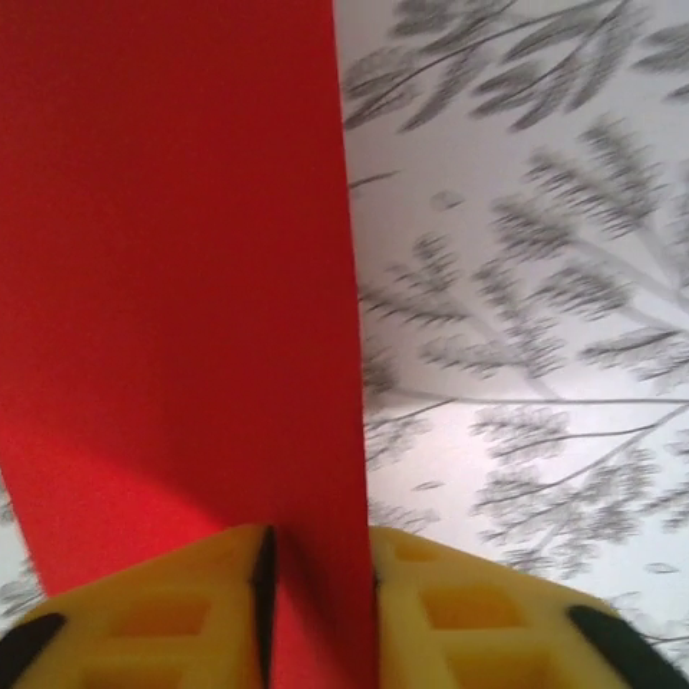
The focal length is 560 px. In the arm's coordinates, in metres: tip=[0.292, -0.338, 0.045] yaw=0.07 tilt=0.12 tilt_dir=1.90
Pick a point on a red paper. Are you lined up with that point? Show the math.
Red paper: pixel (128, 259)
Spot straight below the gripper: (316, 532)
Gap right in the picture ≈ -0.035 m
Gap up in the picture ≈ 0.045 m
Picture right, in the arm's axes = (cos(yaw), sin(yaw)) = (cos(0.07), sin(0.07)) = (0.998, 0.070)
Picture up, in the arm's axes = (-sin(yaw), cos(yaw)) = (-0.070, 0.998)
Move = gap right × picture right + gap up × picture up = -0.035 × (0.998, 0.070) + 0.045 × (-0.070, 0.998) = (-0.038, 0.042) m
Target = tip + move = (0.292, -0.338) + (-0.038, 0.042) = (0.254, -0.296) m
Length of the move = √((-0.038)² + 0.042²) = 0.057 m
Lined up (within 0.02 m)? 0.057 ≥ 0.02, so no
